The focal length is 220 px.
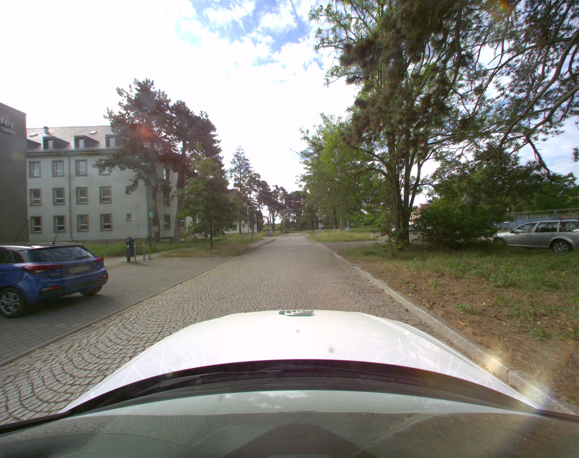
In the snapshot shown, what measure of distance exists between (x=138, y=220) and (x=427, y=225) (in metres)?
30.9

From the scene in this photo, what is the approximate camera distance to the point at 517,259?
22.0 ft

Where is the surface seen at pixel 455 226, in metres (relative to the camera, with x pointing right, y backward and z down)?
(6.93, -9.24, -0.06)

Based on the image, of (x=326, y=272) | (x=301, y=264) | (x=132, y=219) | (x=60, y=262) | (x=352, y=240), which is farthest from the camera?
(x=132, y=219)

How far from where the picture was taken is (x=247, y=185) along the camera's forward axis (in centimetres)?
5871

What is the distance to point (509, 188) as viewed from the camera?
8844 millimetres

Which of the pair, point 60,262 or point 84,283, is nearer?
point 60,262

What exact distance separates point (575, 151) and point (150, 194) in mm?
30987

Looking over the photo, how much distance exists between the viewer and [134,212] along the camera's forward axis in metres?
27.2

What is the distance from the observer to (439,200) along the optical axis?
12.1m

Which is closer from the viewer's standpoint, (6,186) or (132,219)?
(6,186)

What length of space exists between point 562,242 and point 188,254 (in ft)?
61.2

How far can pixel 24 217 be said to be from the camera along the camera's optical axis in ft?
49.2

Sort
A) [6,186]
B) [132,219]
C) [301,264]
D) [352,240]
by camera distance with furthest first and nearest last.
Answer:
1. [132,219]
2. [352,240]
3. [6,186]
4. [301,264]

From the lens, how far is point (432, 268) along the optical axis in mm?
5691

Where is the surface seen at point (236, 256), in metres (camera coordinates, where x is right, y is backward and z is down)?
(-3.83, -14.42, 1.88)

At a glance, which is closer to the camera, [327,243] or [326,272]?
[326,272]

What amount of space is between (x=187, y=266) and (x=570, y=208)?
1919 centimetres

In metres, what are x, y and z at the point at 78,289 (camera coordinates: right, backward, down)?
(-5.10, -5.14, 1.45)

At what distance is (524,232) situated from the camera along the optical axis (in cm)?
1013

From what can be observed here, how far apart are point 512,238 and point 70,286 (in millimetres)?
16771

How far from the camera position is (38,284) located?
4.49m

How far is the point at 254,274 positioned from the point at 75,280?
179 inches
